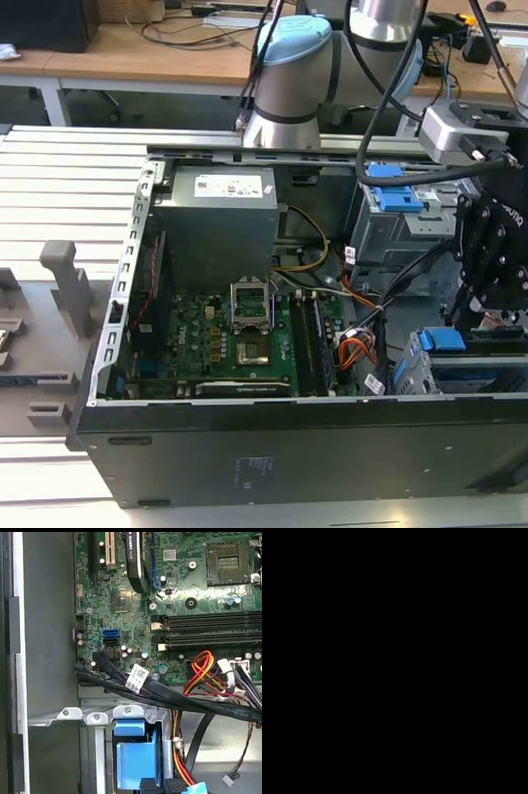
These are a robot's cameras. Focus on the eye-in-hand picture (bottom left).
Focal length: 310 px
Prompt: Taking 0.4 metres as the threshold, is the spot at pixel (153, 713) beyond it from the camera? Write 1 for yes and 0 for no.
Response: 0

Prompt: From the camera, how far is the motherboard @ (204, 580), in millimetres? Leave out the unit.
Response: 307

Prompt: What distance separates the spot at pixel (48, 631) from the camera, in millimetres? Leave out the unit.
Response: 239

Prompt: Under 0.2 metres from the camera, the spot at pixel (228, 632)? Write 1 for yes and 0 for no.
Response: 0

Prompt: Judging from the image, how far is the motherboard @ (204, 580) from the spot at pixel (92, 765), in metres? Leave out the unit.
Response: 0.227

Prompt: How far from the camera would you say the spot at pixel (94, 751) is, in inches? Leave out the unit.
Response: 12.9

